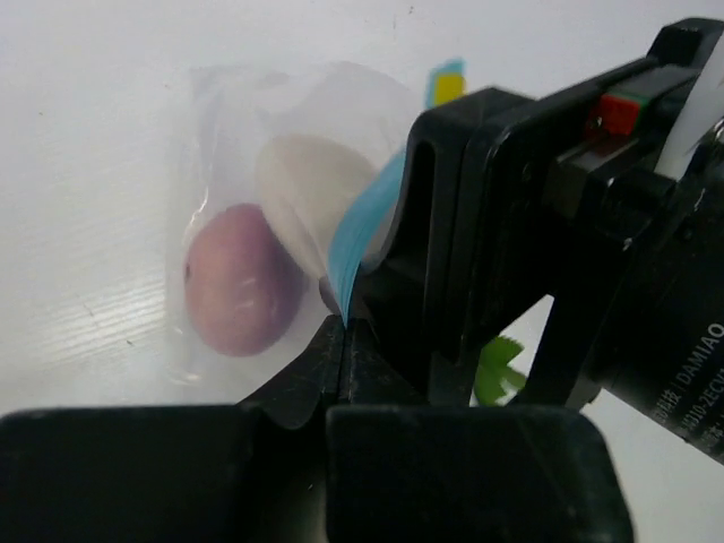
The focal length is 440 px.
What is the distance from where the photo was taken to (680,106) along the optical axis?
0.289 ft

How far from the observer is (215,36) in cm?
29.1

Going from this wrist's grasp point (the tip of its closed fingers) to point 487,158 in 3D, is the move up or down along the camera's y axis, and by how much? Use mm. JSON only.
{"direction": "up", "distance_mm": 38}

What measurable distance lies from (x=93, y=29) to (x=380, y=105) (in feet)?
0.62

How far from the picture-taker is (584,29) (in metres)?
0.35

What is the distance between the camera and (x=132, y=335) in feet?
0.92

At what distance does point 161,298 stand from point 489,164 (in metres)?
0.26

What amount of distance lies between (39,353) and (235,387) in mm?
120

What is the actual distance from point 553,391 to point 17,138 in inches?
12.78

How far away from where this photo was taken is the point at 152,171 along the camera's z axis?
28.3 centimetres

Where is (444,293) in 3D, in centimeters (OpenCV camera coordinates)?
(1.7, 0.3, 9.8)

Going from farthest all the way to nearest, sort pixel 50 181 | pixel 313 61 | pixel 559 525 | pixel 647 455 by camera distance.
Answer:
pixel 647 455 > pixel 313 61 > pixel 50 181 > pixel 559 525

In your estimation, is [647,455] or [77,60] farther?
[647,455]

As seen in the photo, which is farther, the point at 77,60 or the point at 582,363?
the point at 77,60

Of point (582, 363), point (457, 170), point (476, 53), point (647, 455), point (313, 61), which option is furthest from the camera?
point (647, 455)

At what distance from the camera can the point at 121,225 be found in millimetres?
279

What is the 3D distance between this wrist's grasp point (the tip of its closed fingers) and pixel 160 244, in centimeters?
18.8

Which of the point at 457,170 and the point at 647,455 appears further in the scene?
the point at 647,455

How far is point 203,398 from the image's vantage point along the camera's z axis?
288 mm

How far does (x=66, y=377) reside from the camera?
272 mm

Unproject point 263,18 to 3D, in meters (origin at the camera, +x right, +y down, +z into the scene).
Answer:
(-0.069, -0.176, 0.297)

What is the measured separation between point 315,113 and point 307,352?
0.23m

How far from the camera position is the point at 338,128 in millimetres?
307

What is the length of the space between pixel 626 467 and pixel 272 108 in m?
0.38

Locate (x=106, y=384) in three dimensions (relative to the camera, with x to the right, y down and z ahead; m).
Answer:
(-0.163, 0.067, 0.276)

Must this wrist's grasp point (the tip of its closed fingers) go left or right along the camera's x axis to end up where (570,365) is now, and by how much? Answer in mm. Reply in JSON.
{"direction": "right", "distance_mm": 57}

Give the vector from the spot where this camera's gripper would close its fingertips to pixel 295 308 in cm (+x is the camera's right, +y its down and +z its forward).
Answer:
(-4.1, 0.4, 14.9)
